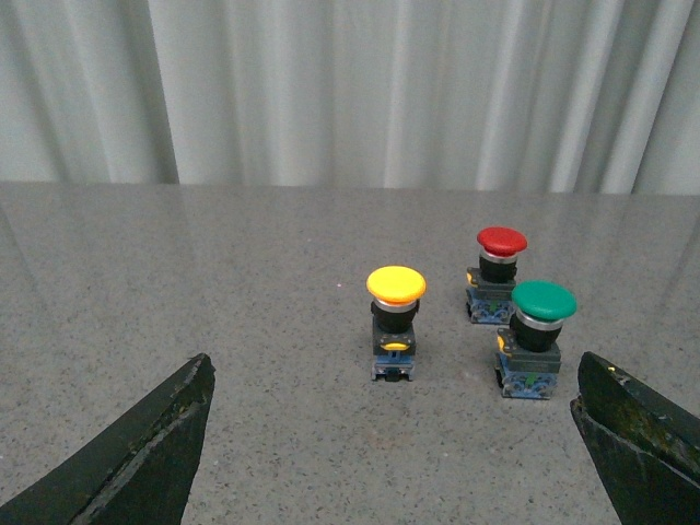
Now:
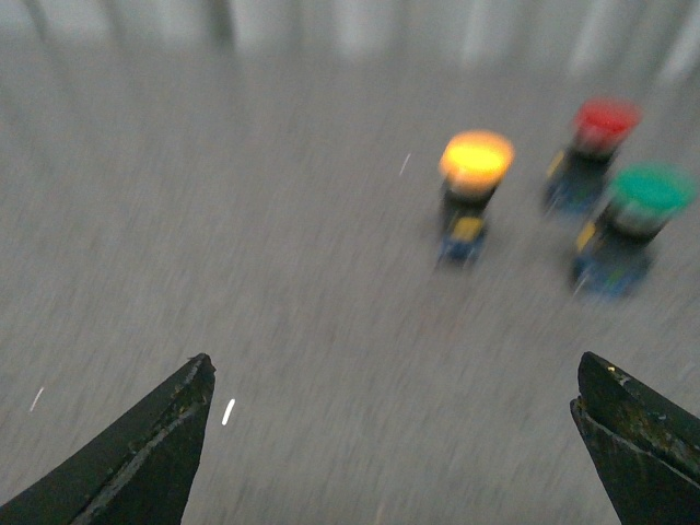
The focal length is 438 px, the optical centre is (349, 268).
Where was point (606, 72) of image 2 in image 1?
[505, 194]
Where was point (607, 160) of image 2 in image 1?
[510, 275]
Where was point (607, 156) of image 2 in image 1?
[510, 272]
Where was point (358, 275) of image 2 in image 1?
[299, 402]
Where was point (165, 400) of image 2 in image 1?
on the gripper
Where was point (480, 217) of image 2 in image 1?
[407, 337]
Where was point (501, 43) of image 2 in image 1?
[415, 174]
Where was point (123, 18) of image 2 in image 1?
[68, 167]
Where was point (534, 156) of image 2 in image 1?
[453, 272]
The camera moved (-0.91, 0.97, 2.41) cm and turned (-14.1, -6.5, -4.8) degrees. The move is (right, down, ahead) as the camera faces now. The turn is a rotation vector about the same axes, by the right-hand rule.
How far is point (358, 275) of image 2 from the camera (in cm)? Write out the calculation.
Same point in image 1: (299, 402)
Lens distortion: small
Corrected for the turn = (299, 402) rotated by (14.1, 6.5, 4.8) degrees = (344, 287)
Disparity in x = 344 - 358 = -14 px
Pixels from centre = 344 - 349 = -5 px
Depth = (focal length * move right - pixels from centre * move ahead) / disparity = (438 * (-0.91) - (-5) * 2.41) / (-14) = (-398.58 - (-12.05)) / (-14) = -386.53 / (-14) = 27.6 cm
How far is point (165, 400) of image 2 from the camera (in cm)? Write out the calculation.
Same point in image 1: it moves with the camera, so can't triangulate
Estimated depth ≈ 7.9 cm
